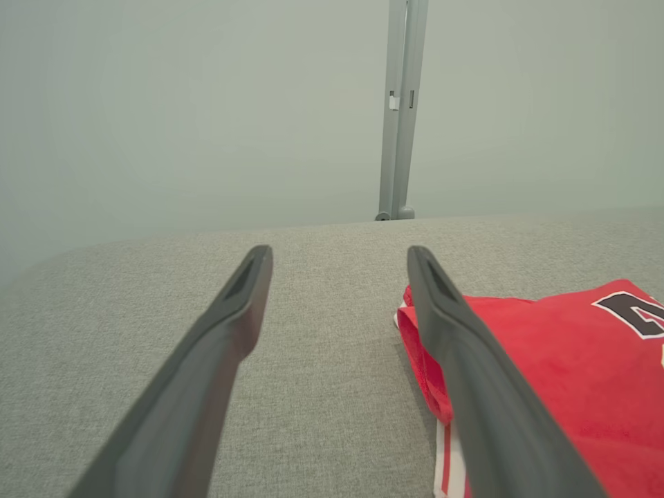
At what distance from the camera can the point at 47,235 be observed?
2.390 ft

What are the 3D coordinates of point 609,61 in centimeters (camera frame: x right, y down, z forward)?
(59.0, -39.7, 68.4)

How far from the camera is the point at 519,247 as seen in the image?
15.66 inches

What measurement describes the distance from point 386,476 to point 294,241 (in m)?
0.279

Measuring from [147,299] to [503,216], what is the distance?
465 millimetres

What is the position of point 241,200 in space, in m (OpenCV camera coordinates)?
(-0.197, -0.109, 0.741)

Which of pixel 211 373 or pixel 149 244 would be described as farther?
pixel 149 244

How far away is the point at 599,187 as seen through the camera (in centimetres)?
83.7

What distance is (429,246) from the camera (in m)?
0.399

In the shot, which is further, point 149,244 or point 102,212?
point 102,212

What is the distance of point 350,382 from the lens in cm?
24.4

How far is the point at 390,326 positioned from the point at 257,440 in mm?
134

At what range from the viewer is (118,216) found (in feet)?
2.385

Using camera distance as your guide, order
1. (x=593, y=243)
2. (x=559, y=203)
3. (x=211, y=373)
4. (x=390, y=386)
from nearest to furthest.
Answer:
(x=211, y=373)
(x=390, y=386)
(x=593, y=243)
(x=559, y=203)

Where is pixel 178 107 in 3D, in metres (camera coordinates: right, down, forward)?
(-0.294, -0.272, 0.633)

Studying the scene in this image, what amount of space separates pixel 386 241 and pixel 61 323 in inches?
13.56

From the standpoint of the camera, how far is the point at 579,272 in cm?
34.9

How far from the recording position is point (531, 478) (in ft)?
0.167

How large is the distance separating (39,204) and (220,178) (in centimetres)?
39.1

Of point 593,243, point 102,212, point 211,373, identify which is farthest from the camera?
point 102,212

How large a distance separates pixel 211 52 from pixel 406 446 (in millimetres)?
667

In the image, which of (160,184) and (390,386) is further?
(160,184)

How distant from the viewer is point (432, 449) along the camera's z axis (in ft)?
0.675
